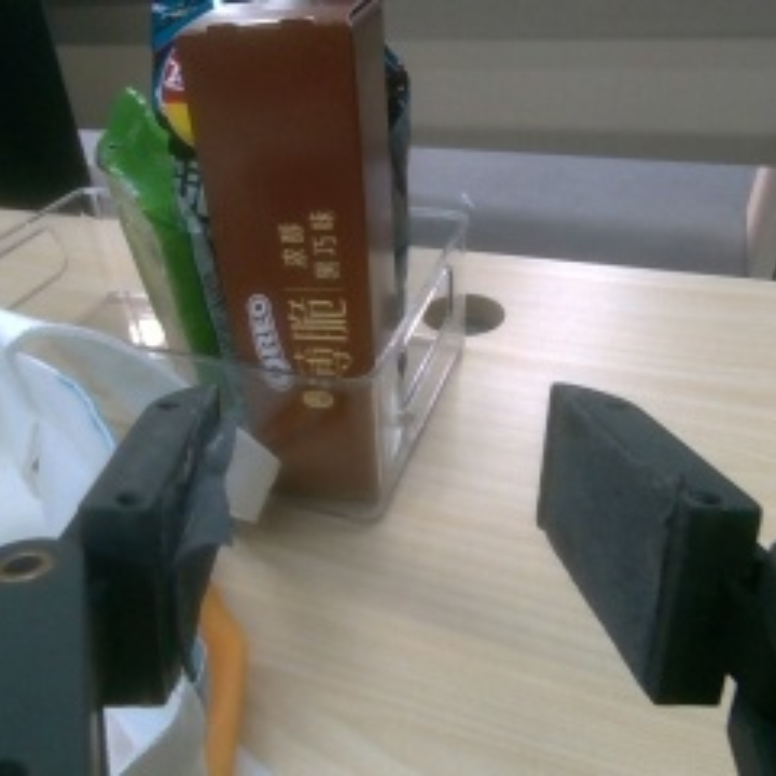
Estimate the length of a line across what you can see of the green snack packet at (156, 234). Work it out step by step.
Actual size ~ 11.4 cm
Endpoints: (117, 97), (189, 349)
Apparent size = sqrt((189 - 117)**2 + (349 - 97)**2) = 262 px
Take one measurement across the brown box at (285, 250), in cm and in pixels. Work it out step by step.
Actual size ~ 6.1 cm
Endpoints: (217, 255), (391, 244)
Apparent size = sqrt((391 - 217)**2 + (255 - 244)**2) = 174 px
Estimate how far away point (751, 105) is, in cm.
130.1
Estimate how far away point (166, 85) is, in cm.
30.3
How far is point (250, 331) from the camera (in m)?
0.259
